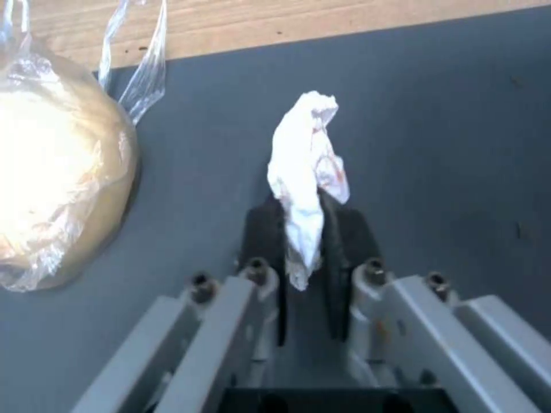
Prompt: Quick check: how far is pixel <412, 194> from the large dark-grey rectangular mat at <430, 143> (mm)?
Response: 27 mm

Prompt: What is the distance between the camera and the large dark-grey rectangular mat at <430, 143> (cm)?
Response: 14.5 cm

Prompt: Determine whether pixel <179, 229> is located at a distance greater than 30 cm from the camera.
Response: no

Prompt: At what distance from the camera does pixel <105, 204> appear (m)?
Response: 0.120 m

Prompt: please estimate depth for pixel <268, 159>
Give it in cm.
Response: 15.1 cm

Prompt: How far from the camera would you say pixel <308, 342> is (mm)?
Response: 113 mm

